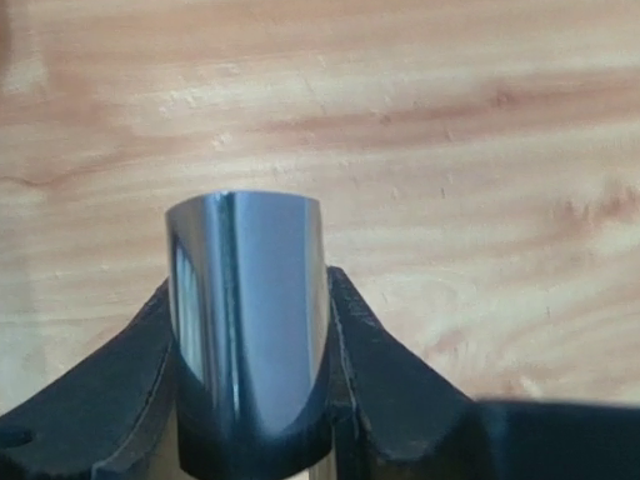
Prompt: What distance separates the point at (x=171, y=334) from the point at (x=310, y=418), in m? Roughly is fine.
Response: 0.02 m

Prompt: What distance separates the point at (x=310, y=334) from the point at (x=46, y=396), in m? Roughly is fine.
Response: 0.03 m

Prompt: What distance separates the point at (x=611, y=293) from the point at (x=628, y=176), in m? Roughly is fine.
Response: 0.05 m

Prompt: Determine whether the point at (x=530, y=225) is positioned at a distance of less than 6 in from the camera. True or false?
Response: False

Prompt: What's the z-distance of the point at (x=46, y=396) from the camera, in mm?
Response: 87 mm

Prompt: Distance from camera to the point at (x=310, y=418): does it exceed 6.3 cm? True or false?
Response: True

